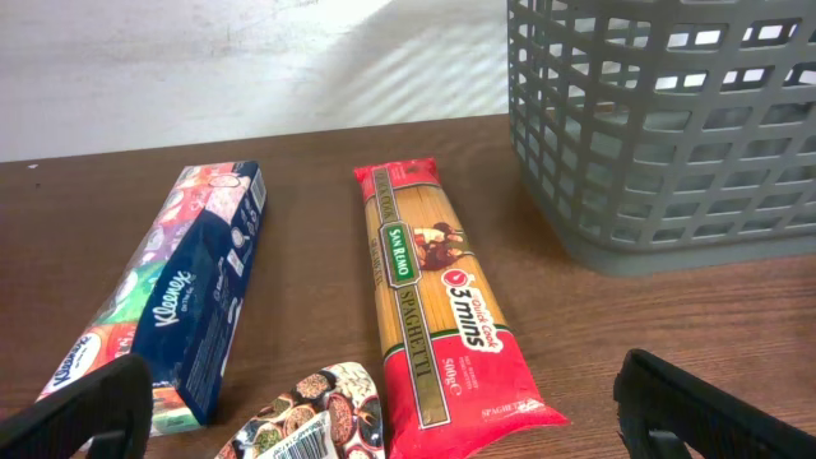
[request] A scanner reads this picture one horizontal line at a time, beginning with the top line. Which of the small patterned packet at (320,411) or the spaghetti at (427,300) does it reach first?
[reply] the spaghetti
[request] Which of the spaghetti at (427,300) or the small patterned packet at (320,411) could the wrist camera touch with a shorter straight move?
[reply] the small patterned packet
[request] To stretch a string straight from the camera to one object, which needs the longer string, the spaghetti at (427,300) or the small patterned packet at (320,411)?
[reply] the spaghetti
